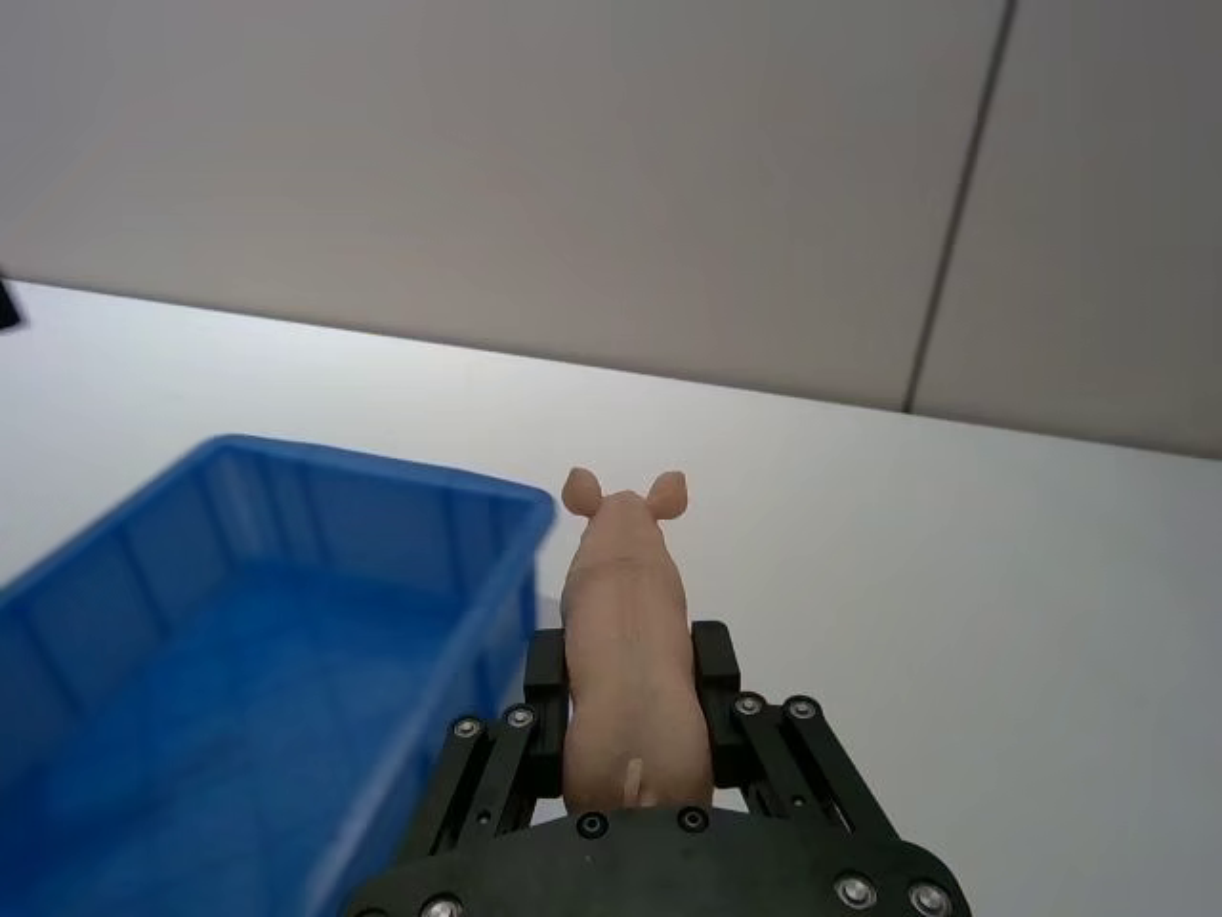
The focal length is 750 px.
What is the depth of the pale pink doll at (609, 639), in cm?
16.3
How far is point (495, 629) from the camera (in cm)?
28.6
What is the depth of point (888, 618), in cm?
37.1
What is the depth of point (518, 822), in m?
0.129
